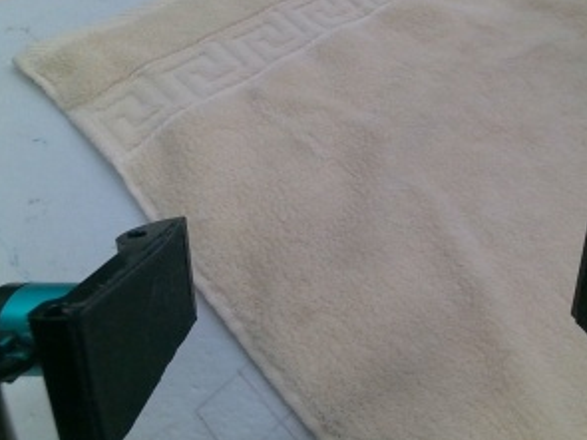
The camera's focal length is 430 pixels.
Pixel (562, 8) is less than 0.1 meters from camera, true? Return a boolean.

False

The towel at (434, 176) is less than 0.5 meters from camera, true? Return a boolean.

True

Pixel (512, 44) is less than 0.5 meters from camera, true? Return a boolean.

True

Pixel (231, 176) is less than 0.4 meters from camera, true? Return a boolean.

True

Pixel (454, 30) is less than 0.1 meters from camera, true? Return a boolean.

False

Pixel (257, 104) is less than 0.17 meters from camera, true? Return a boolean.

False

